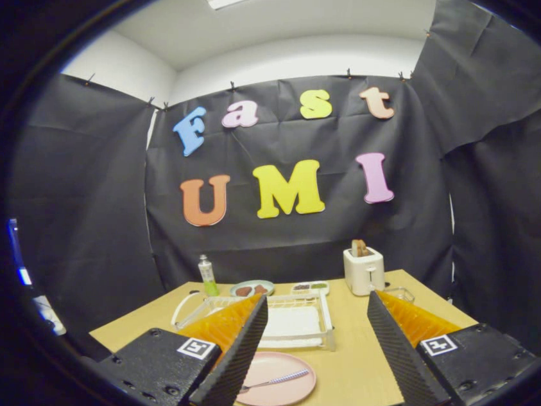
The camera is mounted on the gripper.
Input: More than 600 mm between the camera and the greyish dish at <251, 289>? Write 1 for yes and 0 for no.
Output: 1
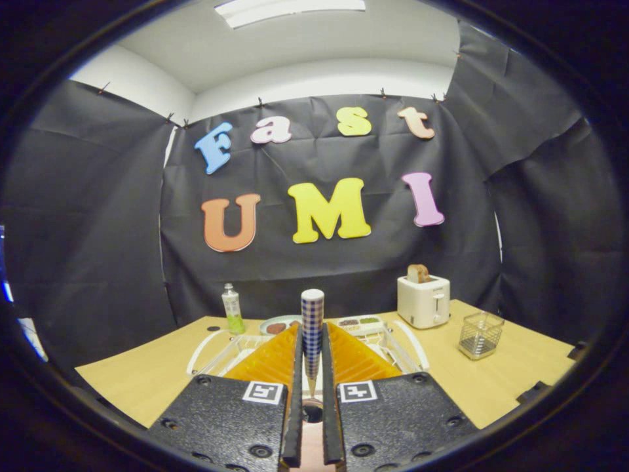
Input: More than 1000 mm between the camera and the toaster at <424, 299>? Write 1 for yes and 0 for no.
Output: 0
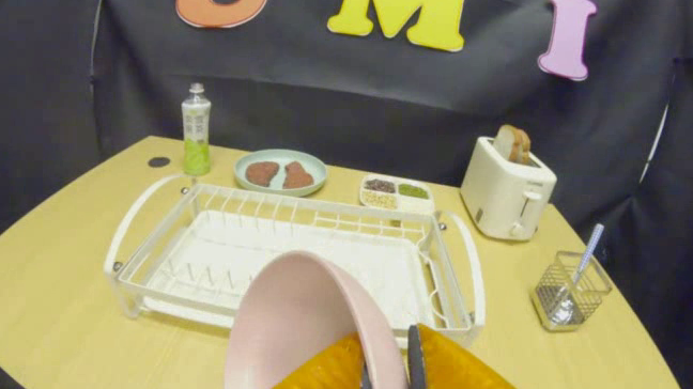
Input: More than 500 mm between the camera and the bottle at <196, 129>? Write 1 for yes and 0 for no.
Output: 1
